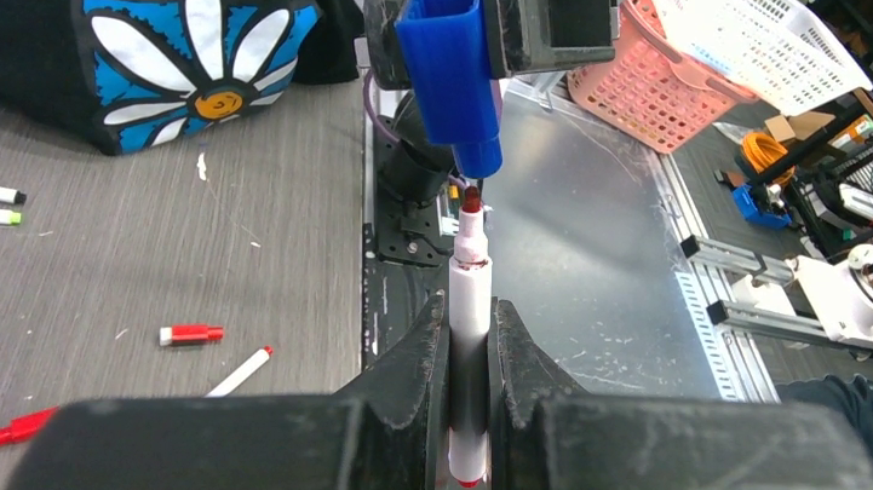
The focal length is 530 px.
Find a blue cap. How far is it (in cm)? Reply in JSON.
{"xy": [441, 28], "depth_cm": 7.2}
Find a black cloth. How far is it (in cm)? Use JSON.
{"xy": [46, 34], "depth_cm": 37.2}
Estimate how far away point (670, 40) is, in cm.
77.2
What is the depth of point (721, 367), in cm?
68.6
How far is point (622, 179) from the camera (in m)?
0.834
